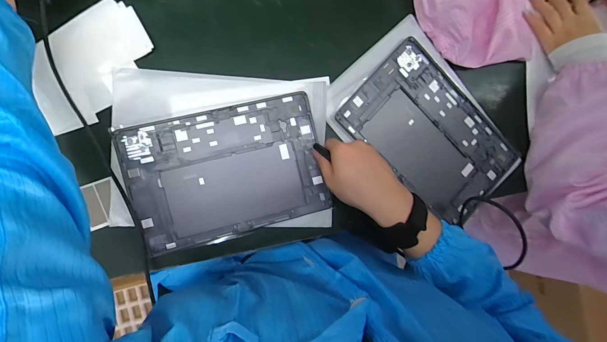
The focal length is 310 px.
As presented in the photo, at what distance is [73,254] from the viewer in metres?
0.226

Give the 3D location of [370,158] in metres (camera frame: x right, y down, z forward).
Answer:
(0.081, -0.016, 0.379)

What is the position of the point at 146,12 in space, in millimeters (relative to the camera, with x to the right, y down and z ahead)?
(-201, -203, 401)

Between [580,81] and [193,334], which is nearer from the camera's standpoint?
[193,334]

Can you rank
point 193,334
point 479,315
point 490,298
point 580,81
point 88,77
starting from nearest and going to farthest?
point 193,334 → point 479,315 → point 490,298 → point 88,77 → point 580,81

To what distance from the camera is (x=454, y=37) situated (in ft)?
1.491

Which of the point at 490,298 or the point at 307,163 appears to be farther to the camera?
the point at 307,163

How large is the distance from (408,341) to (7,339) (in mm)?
245

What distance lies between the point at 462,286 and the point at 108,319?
13.77 inches

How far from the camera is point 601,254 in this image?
42.0 cm

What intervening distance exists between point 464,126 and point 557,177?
0.479 feet

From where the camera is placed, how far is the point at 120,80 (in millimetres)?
390

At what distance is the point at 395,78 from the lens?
45.9 centimetres

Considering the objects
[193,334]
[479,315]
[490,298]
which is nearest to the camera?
[193,334]

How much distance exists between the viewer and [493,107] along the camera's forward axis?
19.66 inches

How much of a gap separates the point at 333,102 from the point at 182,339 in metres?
0.338

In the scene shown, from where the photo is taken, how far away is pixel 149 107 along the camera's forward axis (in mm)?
405

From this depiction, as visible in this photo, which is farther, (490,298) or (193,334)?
(490,298)

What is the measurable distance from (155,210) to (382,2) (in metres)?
0.427

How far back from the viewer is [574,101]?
0.440m

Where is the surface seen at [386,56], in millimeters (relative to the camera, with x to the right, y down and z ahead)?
(121, -167, 457)

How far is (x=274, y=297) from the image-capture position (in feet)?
0.954

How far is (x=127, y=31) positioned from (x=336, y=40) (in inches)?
10.88
